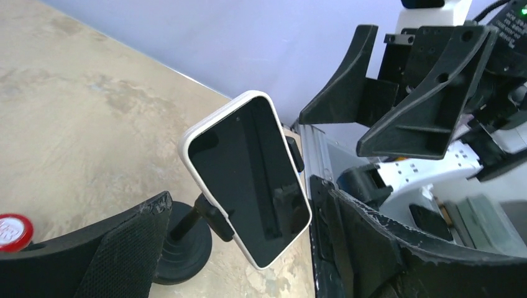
Distance from the claw tips to the red-capped knob is estimated at 22 centimetres.
Measured from the fingertips, the phone @ 235,153 is 5 centimetres away.
